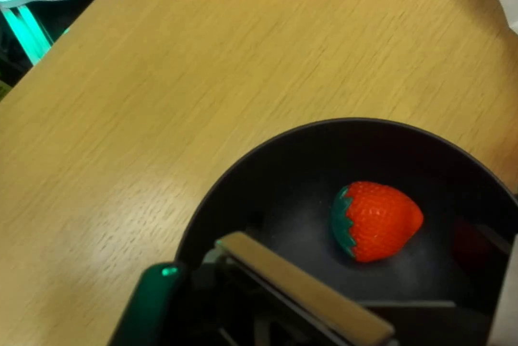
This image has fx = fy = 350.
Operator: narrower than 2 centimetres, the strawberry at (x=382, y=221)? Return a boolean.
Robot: False
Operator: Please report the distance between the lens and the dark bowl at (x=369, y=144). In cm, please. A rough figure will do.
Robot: Approx. 19 centimetres.
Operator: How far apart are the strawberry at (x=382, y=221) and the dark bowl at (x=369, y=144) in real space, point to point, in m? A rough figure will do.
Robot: Approx. 0.04 metres.
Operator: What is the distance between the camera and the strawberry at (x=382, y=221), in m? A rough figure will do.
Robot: Approx. 0.19 metres.
